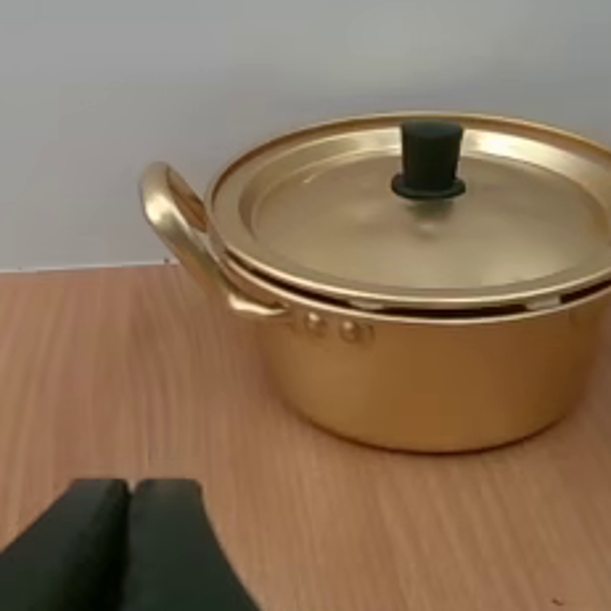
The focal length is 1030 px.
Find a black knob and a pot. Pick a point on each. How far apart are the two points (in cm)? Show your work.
Black knob: at (429, 141), depth ≈ 37.1 cm
Pot: at (424, 268), depth ≈ 34.1 cm
Offset across the image ≈ 4.6 cm
Depth offset = 37.1 - 34.1 = 3.0 cm
Distance = √(offset across the image² + depth offset²) = √(4.6² + 3.0²) = 5.5 cm
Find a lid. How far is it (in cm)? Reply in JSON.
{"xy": [413, 212], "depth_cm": 37.1}
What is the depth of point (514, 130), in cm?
43.7
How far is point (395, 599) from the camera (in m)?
0.308
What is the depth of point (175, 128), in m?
0.481
